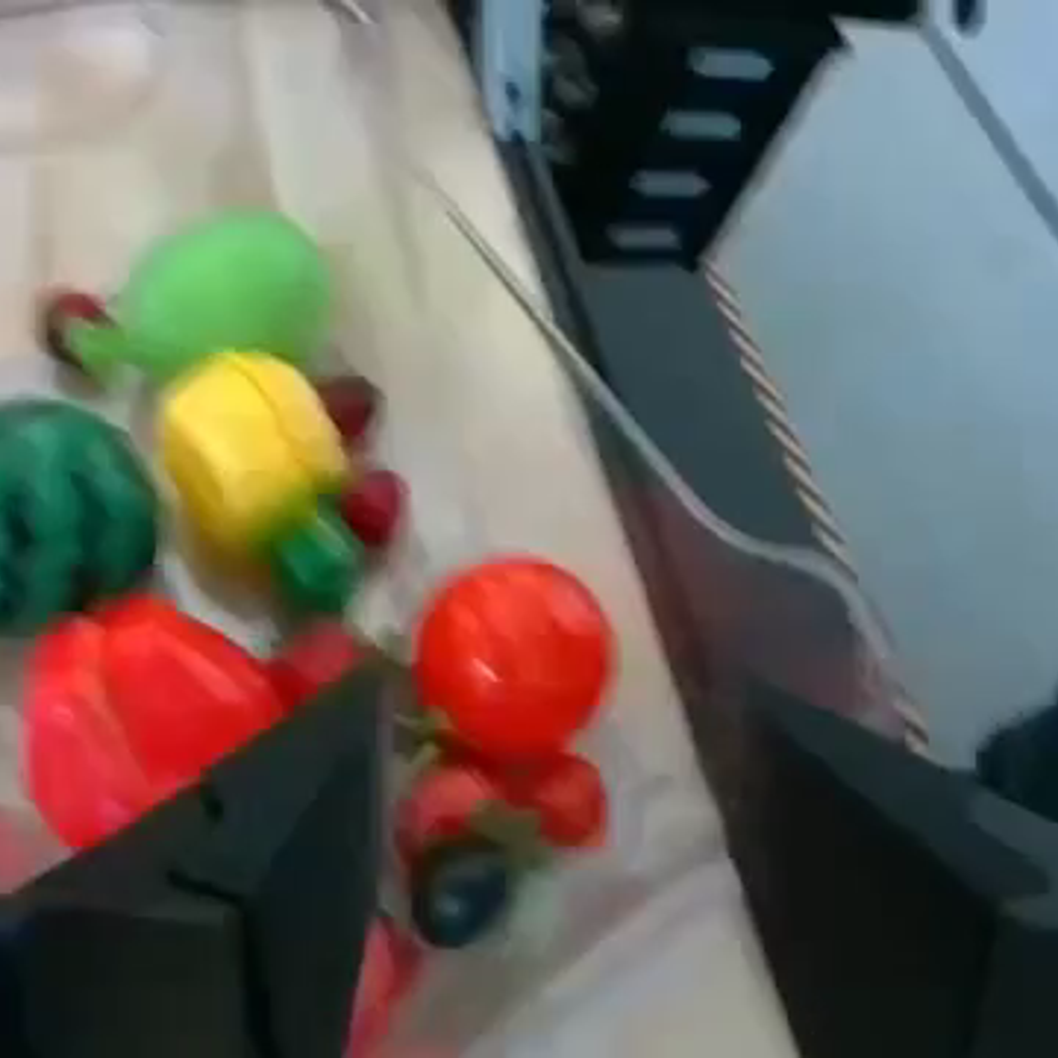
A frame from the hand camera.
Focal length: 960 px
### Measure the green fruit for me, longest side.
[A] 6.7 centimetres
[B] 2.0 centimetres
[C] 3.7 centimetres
[A]

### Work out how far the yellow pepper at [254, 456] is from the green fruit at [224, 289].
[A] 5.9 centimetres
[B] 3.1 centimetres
[A]

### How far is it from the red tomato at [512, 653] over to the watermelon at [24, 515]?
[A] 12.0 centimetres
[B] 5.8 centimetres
[A]

